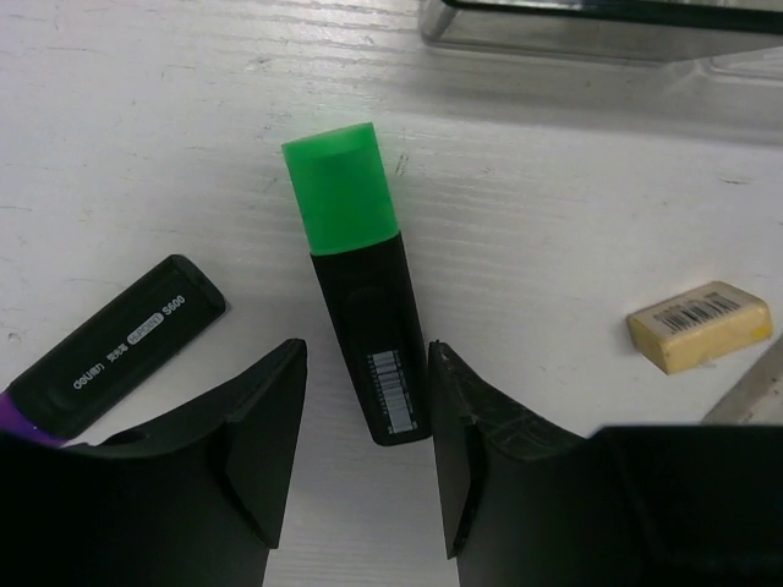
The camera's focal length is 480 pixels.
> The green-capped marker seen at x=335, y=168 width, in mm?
26 millimetres
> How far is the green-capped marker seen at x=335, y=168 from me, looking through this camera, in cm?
12.8 centimetres
